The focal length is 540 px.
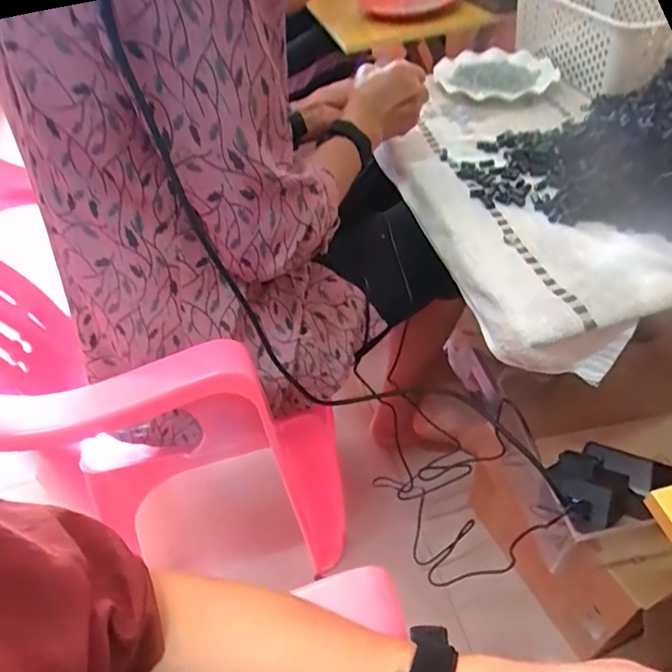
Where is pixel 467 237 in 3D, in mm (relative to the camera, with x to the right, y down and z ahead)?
(143, -107, 594)

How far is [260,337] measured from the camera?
577mm

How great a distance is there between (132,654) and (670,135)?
2.331ft

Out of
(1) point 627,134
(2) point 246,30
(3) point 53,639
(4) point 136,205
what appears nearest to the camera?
(3) point 53,639

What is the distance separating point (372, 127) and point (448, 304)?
0.825 ft

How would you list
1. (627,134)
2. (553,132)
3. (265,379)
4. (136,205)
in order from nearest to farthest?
1. (136,205)
2. (265,379)
3. (627,134)
4. (553,132)

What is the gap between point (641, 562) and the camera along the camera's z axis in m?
0.612

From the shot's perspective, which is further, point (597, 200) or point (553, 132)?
point (553, 132)

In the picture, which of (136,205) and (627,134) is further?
(627,134)

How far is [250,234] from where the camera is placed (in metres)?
0.481

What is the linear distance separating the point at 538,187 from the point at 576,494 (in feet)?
1.145

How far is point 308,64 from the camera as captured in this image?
1053mm

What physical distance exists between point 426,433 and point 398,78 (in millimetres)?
538

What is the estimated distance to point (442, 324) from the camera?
752mm

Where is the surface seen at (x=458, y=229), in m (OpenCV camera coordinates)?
(0.136, -0.119, 0.607)

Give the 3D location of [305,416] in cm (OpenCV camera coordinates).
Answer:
(-3.8, 10.1, 68.1)

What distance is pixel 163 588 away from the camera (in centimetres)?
30.7

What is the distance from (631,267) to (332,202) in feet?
0.985

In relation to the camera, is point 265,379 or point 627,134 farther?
point 627,134

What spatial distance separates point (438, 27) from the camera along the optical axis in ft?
3.578

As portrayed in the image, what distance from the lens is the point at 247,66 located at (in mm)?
410

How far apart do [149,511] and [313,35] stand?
862 mm

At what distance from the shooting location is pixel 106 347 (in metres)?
0.540
